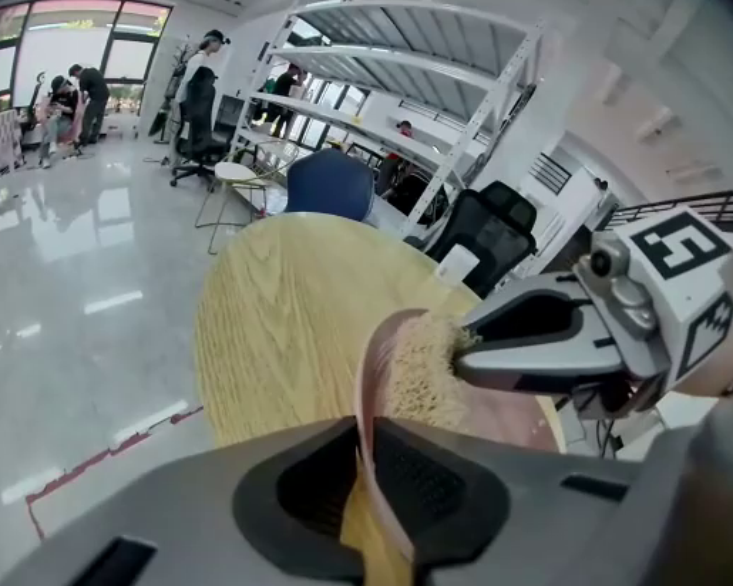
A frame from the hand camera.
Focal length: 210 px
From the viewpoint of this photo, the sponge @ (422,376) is 4.5 inches away.
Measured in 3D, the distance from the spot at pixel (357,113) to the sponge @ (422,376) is 312.4 inches.
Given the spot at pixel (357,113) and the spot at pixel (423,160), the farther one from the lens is the spot at pixel (357,113).
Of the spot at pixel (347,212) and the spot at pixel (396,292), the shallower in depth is the spot at pixel (396,292).
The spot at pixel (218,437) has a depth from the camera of 3.4 inches.
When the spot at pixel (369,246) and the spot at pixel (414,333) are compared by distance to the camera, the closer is the spot at pixel (414,333).
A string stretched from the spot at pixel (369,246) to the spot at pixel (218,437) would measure 14.0 inches.
